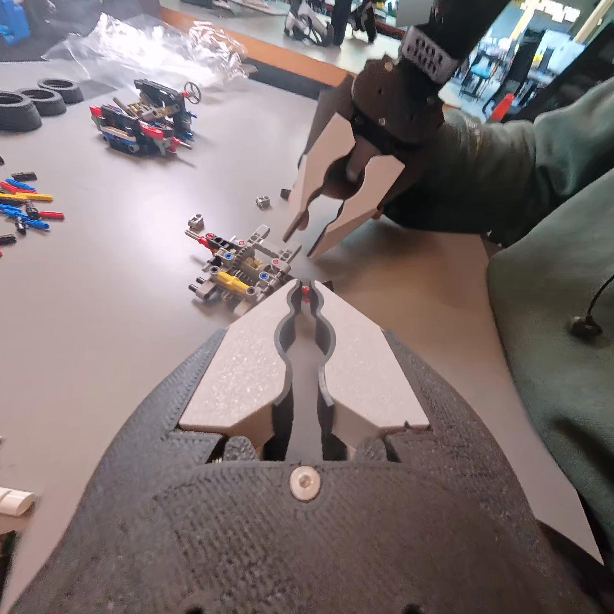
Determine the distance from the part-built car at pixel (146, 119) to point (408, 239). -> 33.3 cm.
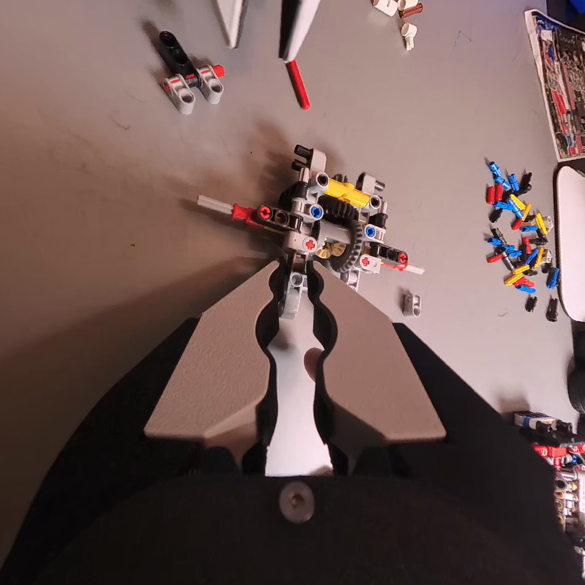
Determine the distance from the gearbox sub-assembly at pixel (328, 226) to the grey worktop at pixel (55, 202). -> 11.4 cm.
